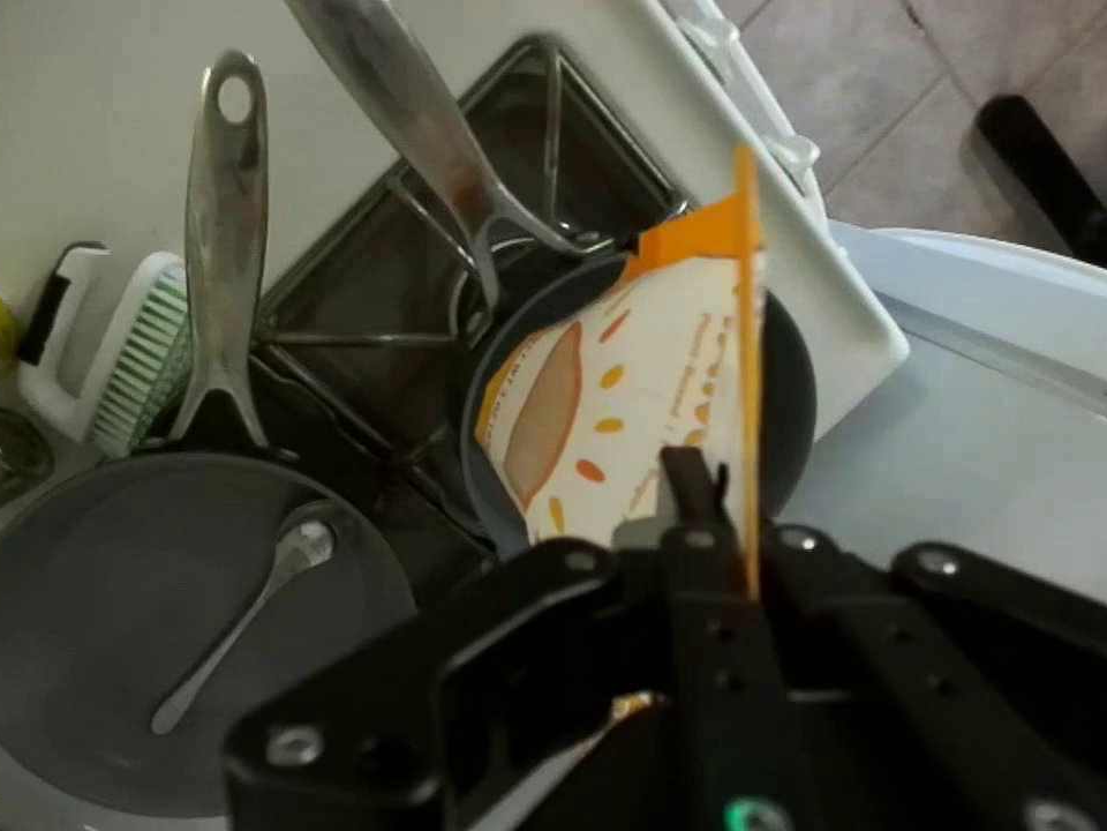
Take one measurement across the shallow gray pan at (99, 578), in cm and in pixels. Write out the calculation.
Physical span ≈ 19.0 cm
Edges: (23, 765), (300, 474)
Apparent span = sqrt((300 - 23)^2 + (765 - 474)^2) = 402 px
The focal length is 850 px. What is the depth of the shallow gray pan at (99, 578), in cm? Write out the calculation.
Distance from the camera = focal length * physical span / apparent span = 850 * 19.0 / 402 = 40.2 cm
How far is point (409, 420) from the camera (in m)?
0.478
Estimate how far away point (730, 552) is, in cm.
12.5
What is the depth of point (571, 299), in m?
0.341
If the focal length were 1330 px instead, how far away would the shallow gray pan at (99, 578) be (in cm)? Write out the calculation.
Distance from the camera = focal length * physical span / apparent span = 1330 * 19.0 / 402 = 62.9 cm
